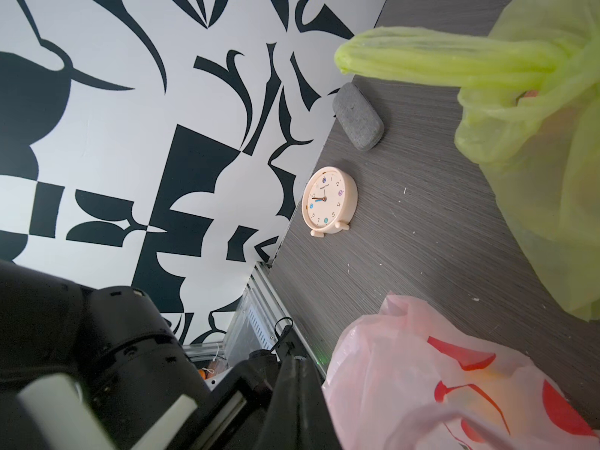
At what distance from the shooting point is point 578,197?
15.0cm

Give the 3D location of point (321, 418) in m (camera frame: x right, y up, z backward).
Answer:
(0.006, -0.046, -0.064)

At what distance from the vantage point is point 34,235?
44.9 cm

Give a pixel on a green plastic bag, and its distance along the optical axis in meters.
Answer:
(583,175), 0.141 meters

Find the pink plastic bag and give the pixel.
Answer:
(446, 385)

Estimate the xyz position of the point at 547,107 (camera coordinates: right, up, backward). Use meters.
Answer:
(0.137, 0.061, -0.136)

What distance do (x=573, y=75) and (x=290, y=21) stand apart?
0.518 meters

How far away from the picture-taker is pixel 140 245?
54.7 cm

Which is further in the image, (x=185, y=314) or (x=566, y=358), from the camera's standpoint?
(x=185, y=314)

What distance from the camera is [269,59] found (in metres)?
0.521

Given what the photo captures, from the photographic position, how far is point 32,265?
0.466 m

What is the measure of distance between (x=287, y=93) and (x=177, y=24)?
0.227 metres

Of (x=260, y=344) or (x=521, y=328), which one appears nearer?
(x=521, y=328)

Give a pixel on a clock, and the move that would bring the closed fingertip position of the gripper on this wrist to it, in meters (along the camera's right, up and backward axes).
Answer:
(329, 201), offset (0.056, 0.095, -0.406)

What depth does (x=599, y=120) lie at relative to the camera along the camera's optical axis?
125 millimetres

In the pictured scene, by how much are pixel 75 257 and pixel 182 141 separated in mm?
290

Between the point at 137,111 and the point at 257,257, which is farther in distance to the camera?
the point at 257,257

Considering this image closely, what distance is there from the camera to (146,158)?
1.598 feet

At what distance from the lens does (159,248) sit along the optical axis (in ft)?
1.869

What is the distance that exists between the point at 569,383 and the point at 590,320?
0.199 feet
